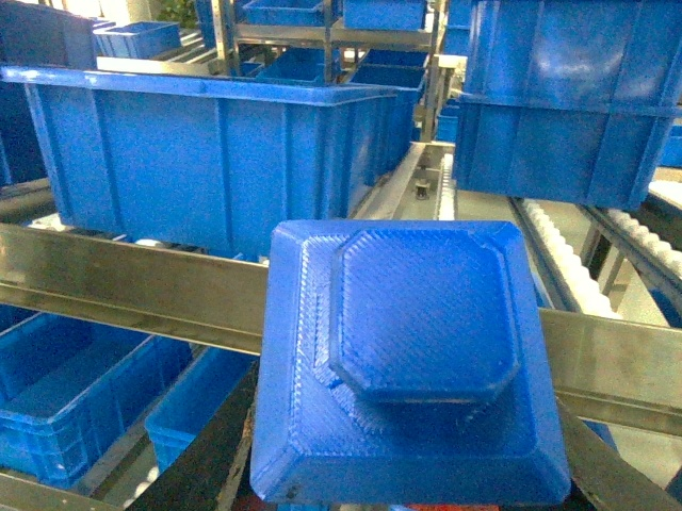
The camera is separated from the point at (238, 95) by 37 cm.
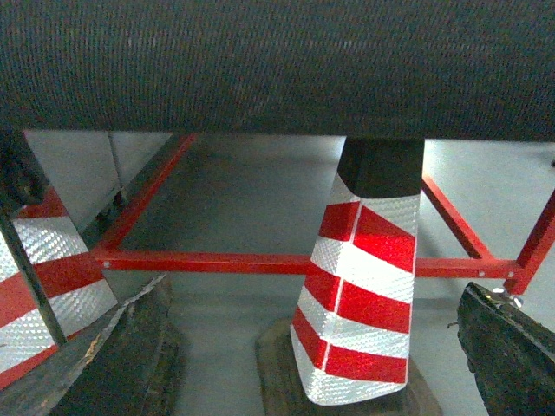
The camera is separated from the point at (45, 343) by 51 cm.
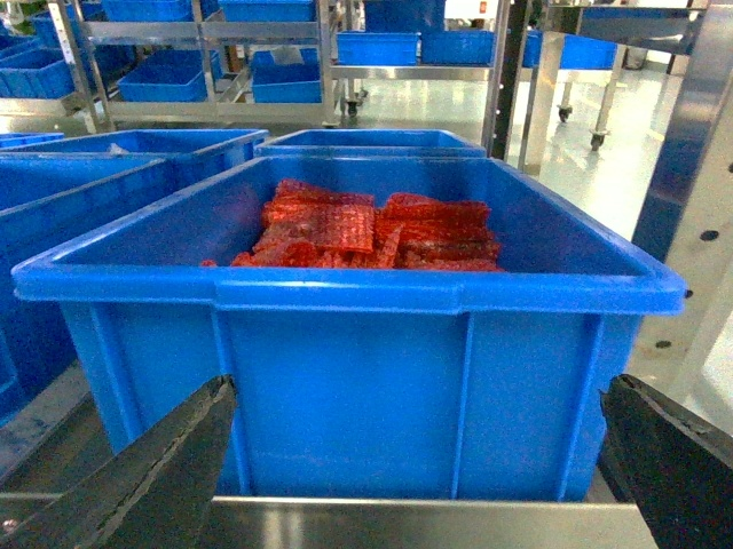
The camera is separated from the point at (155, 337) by 26 cm.
